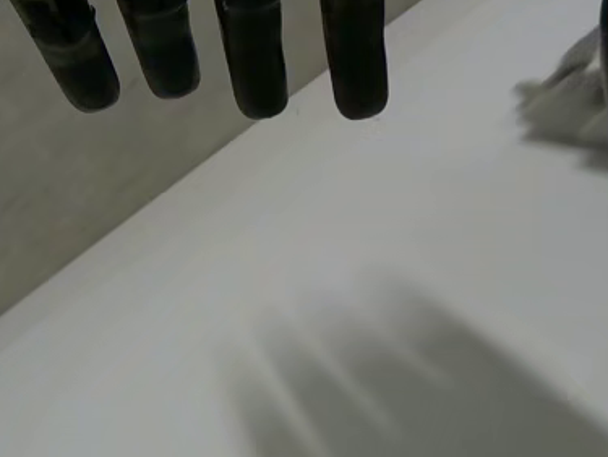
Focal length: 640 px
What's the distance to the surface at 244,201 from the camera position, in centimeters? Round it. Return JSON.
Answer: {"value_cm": 50}
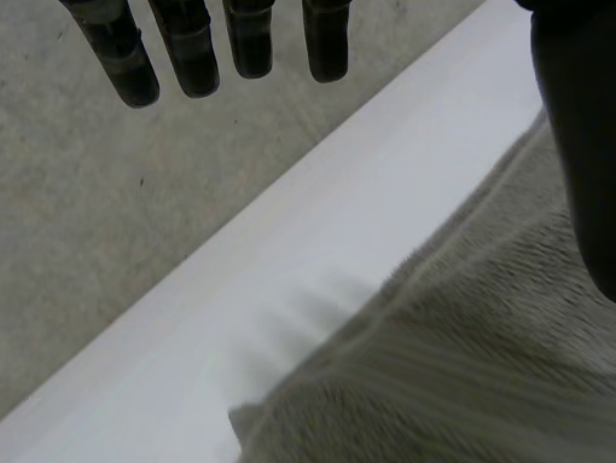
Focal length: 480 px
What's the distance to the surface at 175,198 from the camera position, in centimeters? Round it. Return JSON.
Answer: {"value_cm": 56}
